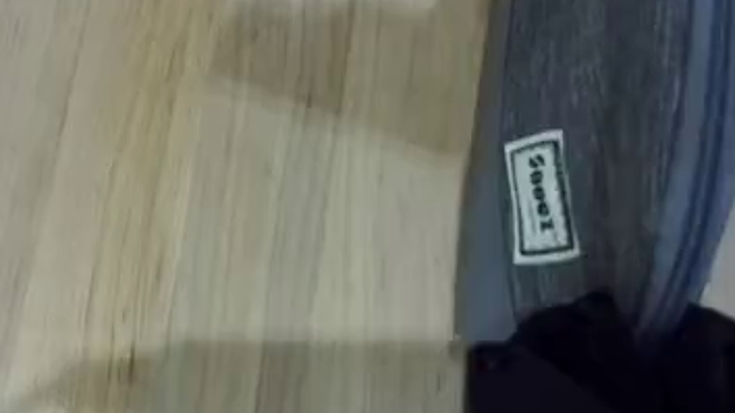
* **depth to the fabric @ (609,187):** 0.19 m
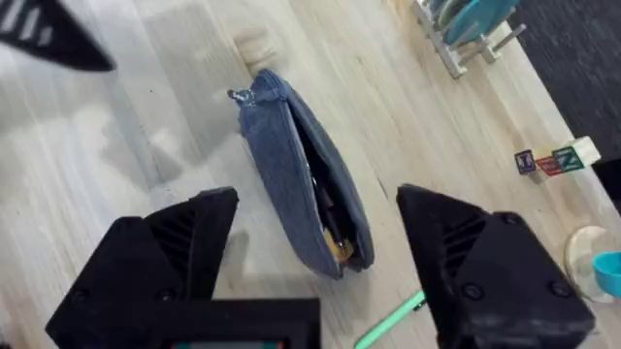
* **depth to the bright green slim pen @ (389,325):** 0.40 m
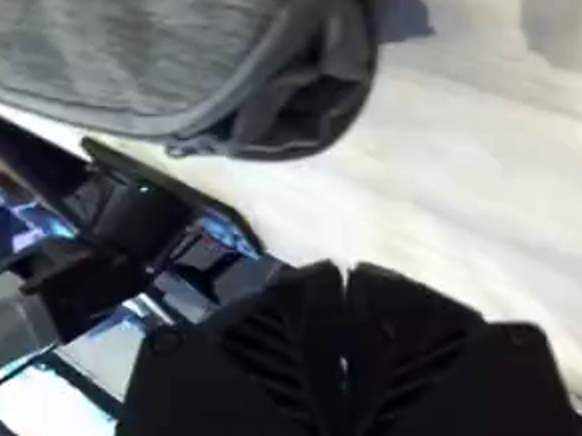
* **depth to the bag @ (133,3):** 0.23 m
